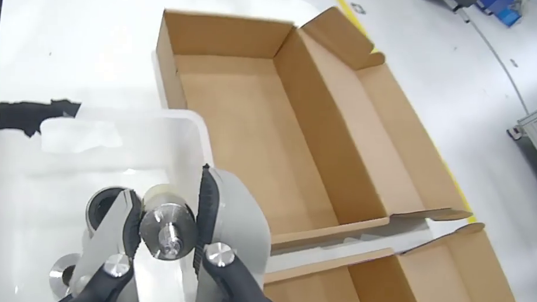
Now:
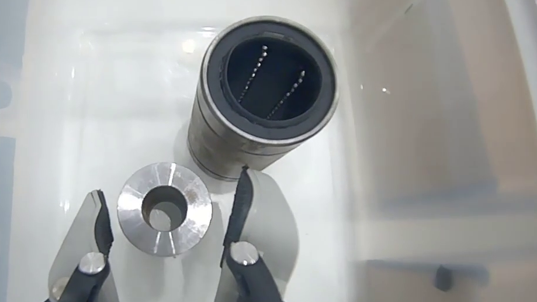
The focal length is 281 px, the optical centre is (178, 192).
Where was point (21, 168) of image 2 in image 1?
out of view
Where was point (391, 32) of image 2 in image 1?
[185, 177]
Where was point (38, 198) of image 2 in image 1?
out of view
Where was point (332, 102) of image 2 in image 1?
[142, 221]
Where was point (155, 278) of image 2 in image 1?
out of view
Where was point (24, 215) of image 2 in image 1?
out of view
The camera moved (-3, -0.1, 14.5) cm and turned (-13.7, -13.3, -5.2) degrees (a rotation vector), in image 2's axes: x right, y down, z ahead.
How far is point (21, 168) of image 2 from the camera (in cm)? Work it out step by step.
Match in image 1: out of view, so can't triangulate
Depth by eye ≈ 15.3 cm
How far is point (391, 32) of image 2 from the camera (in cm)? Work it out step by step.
Match in image 1: (185, 177)
Lens distortion: too large to triangulate
Depth by eye ≈ 13.3 cm
